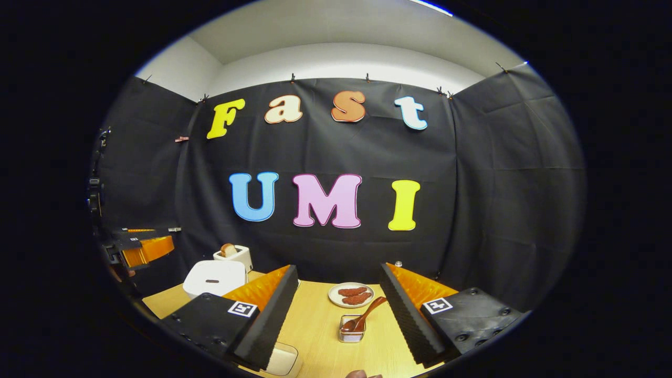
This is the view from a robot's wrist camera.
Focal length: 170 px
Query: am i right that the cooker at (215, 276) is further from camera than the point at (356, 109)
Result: No
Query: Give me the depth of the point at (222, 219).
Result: Around 85.9cm
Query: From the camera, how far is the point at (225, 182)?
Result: Around 86.1cm
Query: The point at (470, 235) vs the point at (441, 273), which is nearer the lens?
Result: The point at (470, 235)
